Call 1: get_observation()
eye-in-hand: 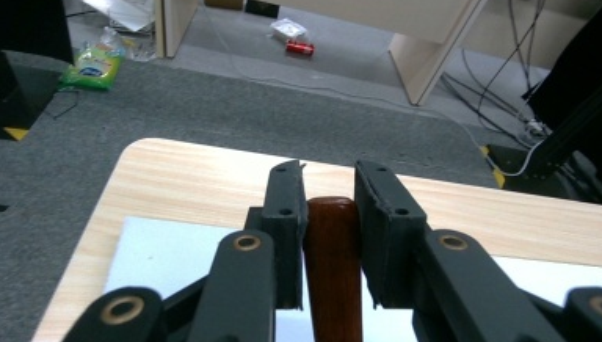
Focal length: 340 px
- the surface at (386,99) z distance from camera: 1.71m
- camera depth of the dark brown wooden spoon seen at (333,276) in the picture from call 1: 0.10m
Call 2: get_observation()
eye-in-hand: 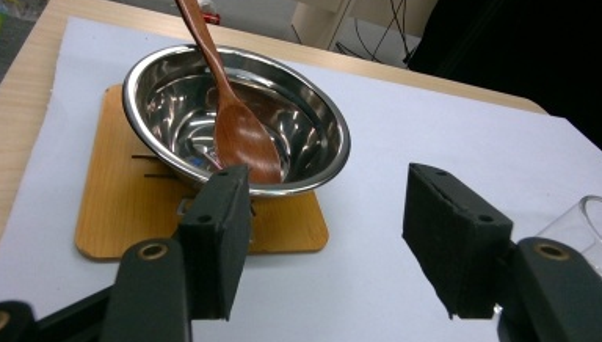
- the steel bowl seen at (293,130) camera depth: 0.25m
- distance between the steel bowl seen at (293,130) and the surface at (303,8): 2.10m
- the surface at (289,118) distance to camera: 0.25m
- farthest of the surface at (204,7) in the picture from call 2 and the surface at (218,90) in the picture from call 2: the surface at (204,7) in the picture from call 2
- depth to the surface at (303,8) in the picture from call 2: 2.10m
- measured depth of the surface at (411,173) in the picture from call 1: 1.37m
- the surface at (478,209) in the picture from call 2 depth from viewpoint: 0.08m
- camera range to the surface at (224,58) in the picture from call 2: 0.24m
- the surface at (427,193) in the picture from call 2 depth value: 0.09m
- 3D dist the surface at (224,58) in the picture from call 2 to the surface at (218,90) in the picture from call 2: 0.03m
